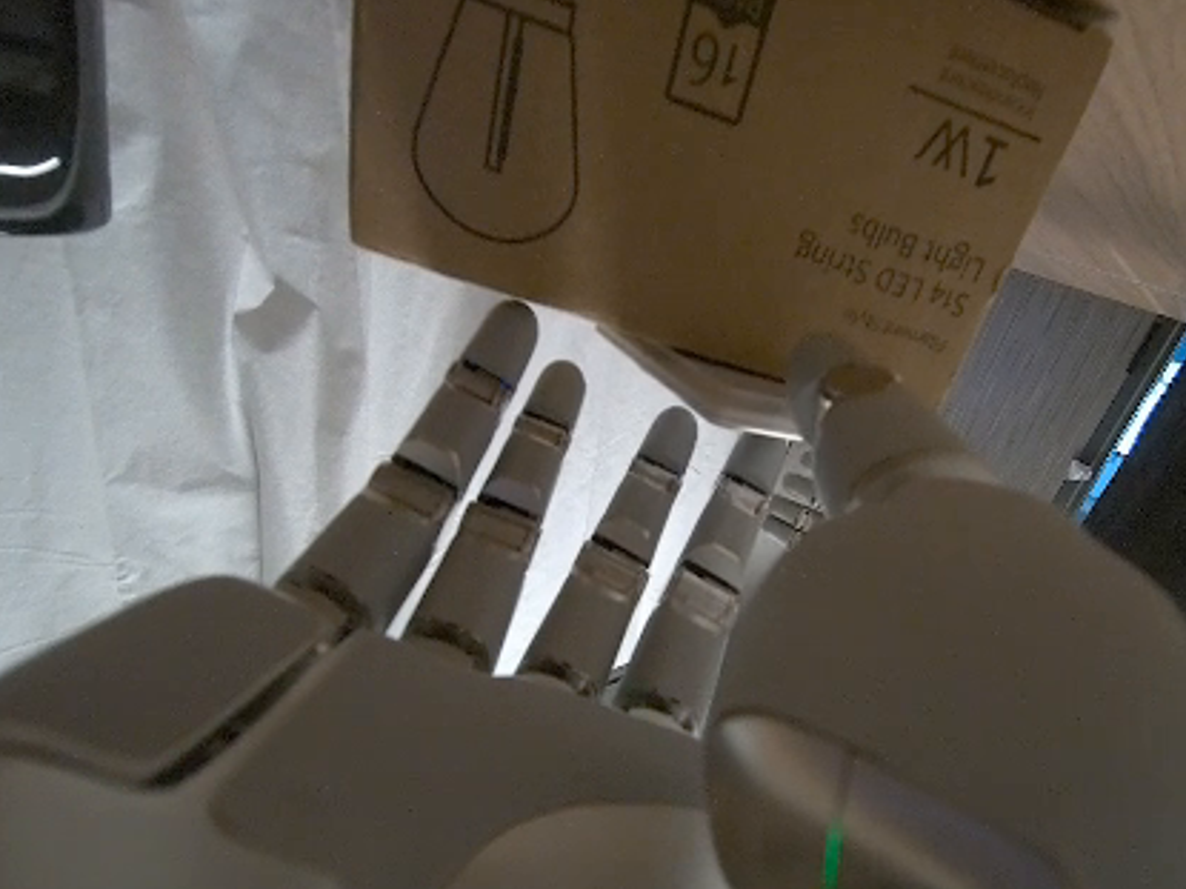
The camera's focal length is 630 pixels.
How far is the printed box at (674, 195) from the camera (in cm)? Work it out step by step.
True size ≈ 15.2 cm
Opposite edges: (355, 195), (1041, 195)
Size in pixels = 1041 - 355 = 686 px
Depth = focal length · true size / size in pixels = 630 · 15.2 / 686 = 14.0 cm
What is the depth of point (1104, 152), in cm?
22.0
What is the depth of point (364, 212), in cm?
13.5
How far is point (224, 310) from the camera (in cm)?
54.4
